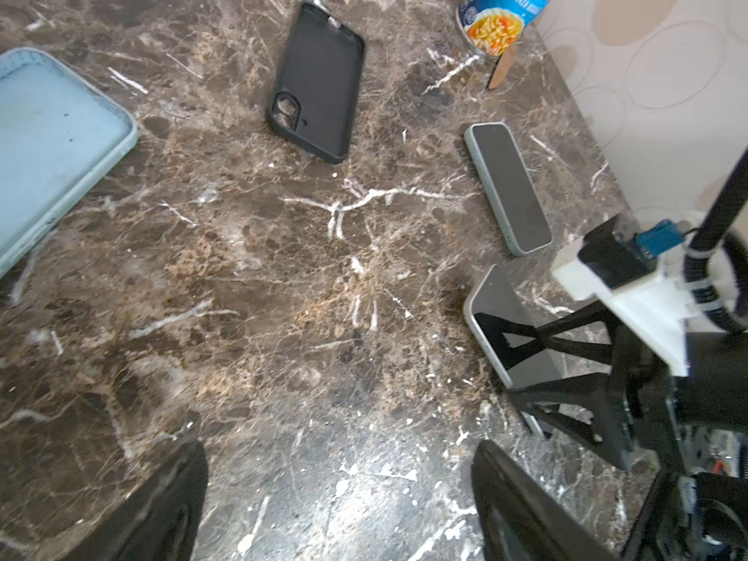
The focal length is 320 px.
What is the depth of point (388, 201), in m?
0.29
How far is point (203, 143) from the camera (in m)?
0.23
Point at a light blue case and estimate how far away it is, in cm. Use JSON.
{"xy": [5, 185], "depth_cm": 17.0}
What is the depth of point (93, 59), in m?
0.21
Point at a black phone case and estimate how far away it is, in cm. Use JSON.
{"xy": [316, 82], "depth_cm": 28.2}
